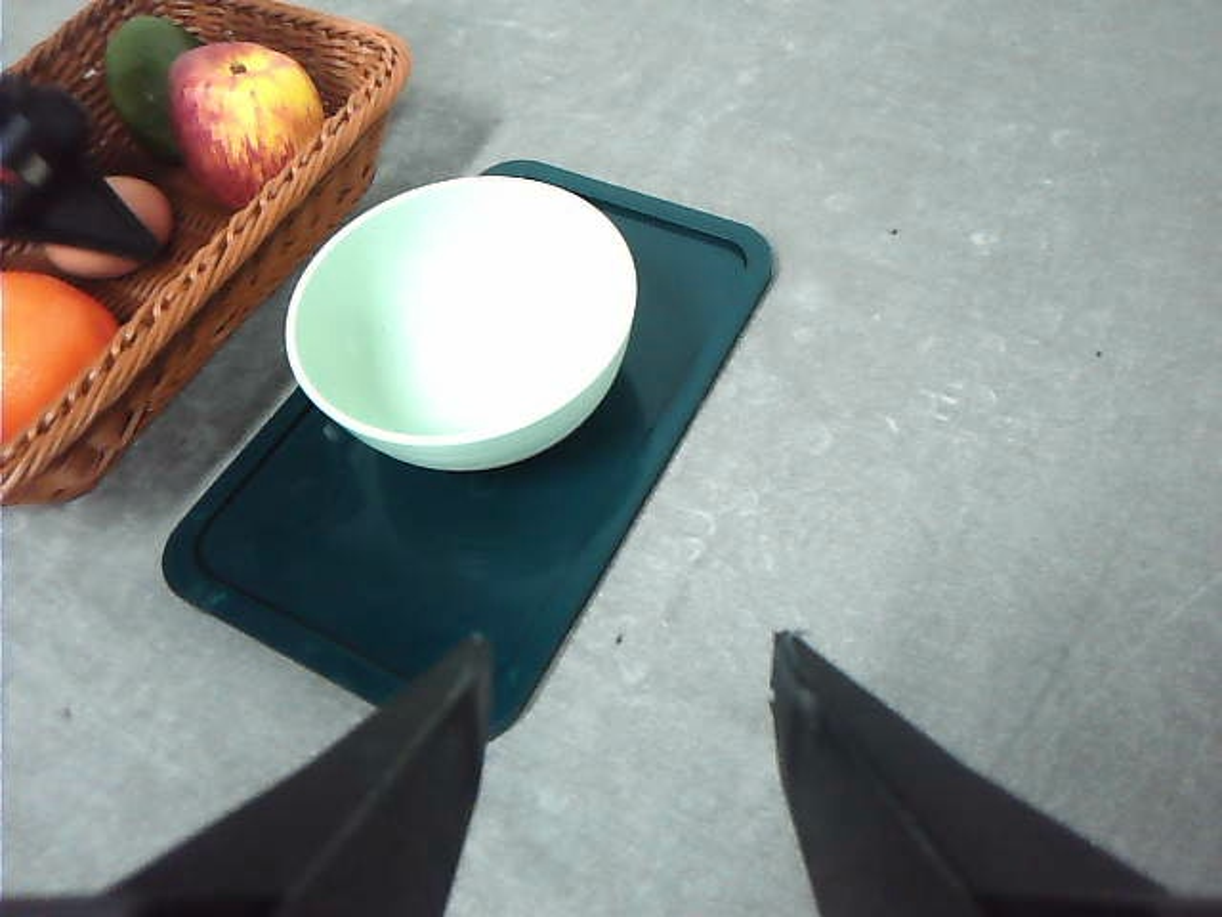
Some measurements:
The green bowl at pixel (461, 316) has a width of 13.0 centimetres.
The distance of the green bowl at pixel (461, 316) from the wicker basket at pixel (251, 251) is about 8.9 centimetres.
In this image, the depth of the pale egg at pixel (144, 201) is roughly 39.9 centimetres.
